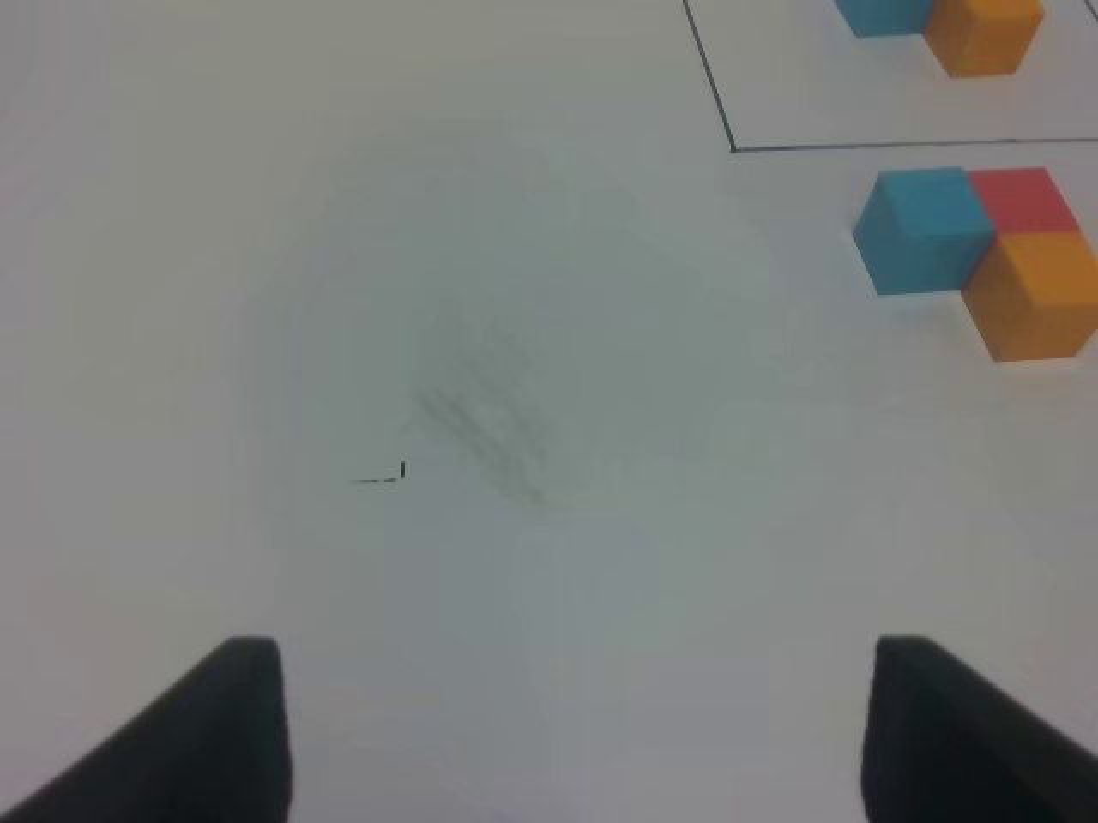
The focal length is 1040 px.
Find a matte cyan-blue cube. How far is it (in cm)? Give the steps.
Position in the image: (923, 232)
Endpoints: (855, 235), (991, 226)
Size in the image = √((991 − 855)² + (235 − 226)²) = 136 px
Real size ≈ 6.0 cm
Depth = focal length × real size ÷ size in the image = 1040 × 6.0 ÷ 136 = 45.9 cm
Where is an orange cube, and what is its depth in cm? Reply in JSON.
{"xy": [978, 38], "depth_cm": 53.4}
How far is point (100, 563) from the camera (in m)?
0.365
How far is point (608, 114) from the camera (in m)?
0.516
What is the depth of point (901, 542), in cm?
38.6
